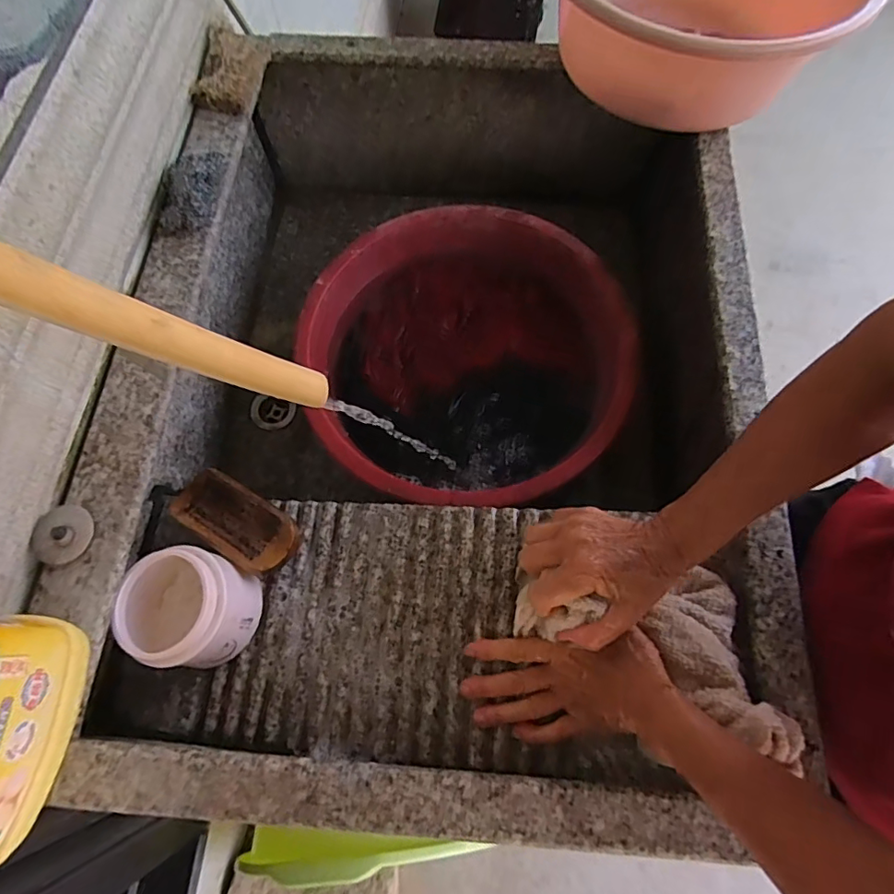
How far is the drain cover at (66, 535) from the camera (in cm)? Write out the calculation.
Opposite edges: (31, 535), (94, 535)
True size parallel to the image plane ≈ 4.9 cm
Apparent size = 94 - 31 = 63 px
Focal length ≈ 530 px
Depth = focal length × true size / apparent size = 530 × 4.9 / 63 = 41.2 cm
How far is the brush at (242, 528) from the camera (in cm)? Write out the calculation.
Opposite edges: (187, 484), (286, 561)
True size parallel to the image plane ≈ 11.8 cm
Apparent size = √((286 - 187)² + (561 - 484)²) = 125 px
Depth = focal length × true size / apparent size = 530 × 11.8 / 125 = 50.0 cm
